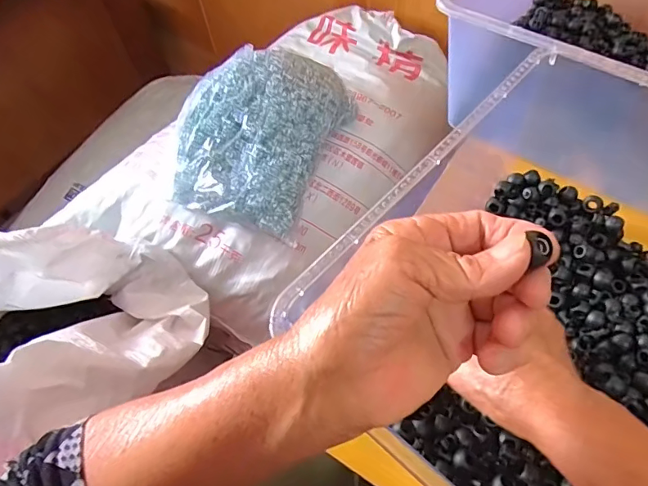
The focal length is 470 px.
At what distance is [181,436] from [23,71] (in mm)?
1038

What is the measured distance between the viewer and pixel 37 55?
0.984 metres

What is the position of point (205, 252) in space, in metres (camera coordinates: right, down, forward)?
(-0.136, 0.011, 0.539)

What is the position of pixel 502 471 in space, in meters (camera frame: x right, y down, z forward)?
(0.119, 0.152, 0.310)

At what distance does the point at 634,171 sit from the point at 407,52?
393mm

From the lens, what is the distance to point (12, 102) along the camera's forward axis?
98.5 centimetres

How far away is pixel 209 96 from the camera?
0.542 m

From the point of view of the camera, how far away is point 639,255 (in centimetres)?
38.5

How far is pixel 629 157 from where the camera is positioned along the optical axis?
16.65 inches

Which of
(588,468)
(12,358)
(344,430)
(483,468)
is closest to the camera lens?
(344,430)

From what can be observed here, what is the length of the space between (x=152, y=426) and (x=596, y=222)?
36.4cm

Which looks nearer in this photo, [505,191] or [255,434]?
[255,434]

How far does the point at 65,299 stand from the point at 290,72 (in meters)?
0.368

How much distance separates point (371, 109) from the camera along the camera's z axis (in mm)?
640

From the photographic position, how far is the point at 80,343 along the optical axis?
0.394 m

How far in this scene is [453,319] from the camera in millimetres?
223

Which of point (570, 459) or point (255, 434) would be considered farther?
point (570, 459)

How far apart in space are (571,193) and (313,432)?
318 mm

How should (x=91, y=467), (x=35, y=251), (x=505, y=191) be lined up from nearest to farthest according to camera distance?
(x=91, y=467) → (x=505, y=191) → (x=35, y=251)

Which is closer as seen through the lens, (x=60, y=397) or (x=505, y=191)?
(x=60, y=397)

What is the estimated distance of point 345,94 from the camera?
0.585 meters

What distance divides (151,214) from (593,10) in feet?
1.881

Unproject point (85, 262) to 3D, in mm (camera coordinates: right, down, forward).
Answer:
(-270, 22, 530)
